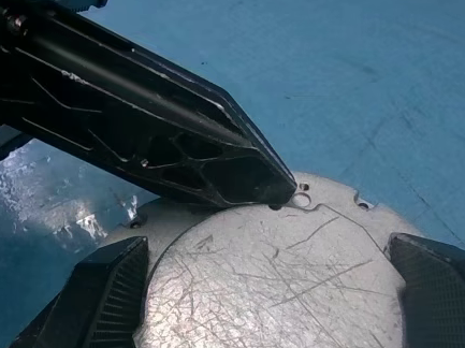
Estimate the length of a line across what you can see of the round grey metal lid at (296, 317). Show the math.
True size ≈ 5.4 cm
Endpoints: (146, 310), (402, 323)
Size in the image = sqrt((402 - 146)^2 + (323 - 310)^2) = 256 px
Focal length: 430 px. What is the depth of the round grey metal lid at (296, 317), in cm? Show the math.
Depth = focal length * true size / size in the image = 430 * 5.4 / 256 = 9.1 cm
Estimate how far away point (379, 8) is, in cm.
26.7
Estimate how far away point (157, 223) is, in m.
0.110
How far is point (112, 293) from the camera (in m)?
0.076
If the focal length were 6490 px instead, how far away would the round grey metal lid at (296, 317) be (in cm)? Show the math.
Depth = focal length * true size / size in the image = 6490 * 5.4 / 256 = 136.9 cm
